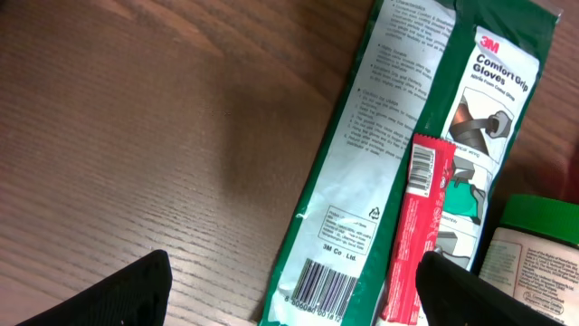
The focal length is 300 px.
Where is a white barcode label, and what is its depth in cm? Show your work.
Location: (422, 153)
Opposite edges: (418, 195), (424, 147)
Apparent span = √((424 − 418)² + (195 − 147)²) = 48 px
Real span ≈ 3.2 cm
Depth = focal length × real span ÷ apparent span = 300 × 3.2 ÷ 48 = 20.0 cm
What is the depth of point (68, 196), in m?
0.182
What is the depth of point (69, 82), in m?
0.181
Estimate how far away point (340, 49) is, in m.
0.204
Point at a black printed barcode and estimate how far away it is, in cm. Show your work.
Location: (324, 288)
Opposite edges: (298, 281), (348, 300)
Apparent span = √((348 − 298)² + (300 − 281)²) = 53 px
Real span ≈ 3.5 cm
Depth = focal length × real span ÷ apparent span = 300 × 3.5 ÷ 53 = 19.8 cm
